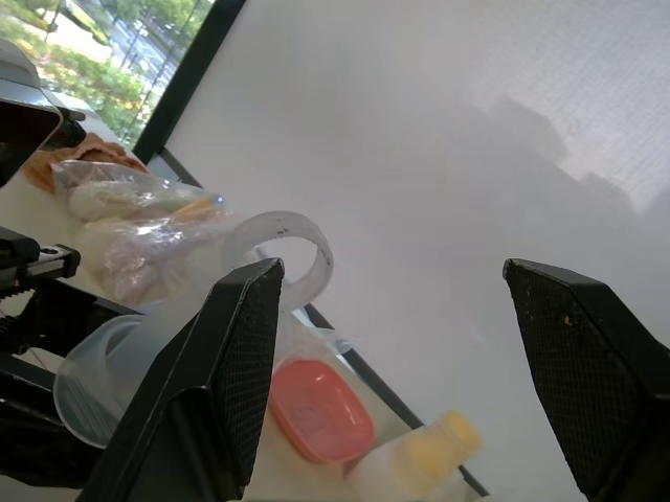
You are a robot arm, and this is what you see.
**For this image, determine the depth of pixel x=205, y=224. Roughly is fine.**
~54 cm

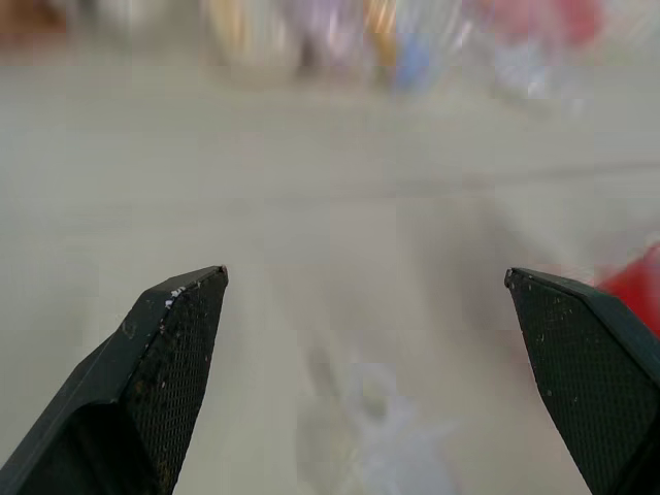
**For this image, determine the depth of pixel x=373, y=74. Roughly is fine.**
~32 cm

